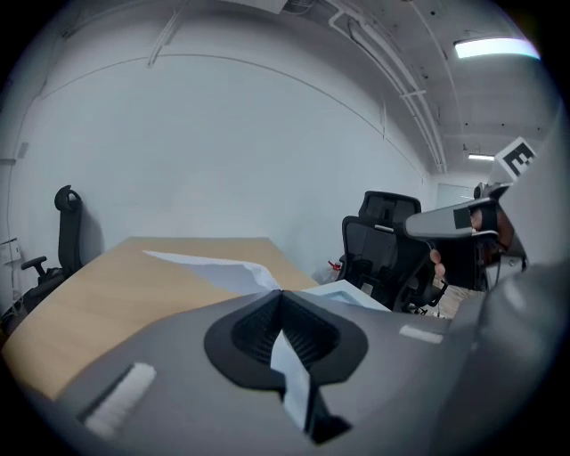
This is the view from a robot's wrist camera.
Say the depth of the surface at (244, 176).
Around 86.8 centimetres
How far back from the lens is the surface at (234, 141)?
Around 78.3 centimetres
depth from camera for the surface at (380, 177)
Around 152.7 centimetres
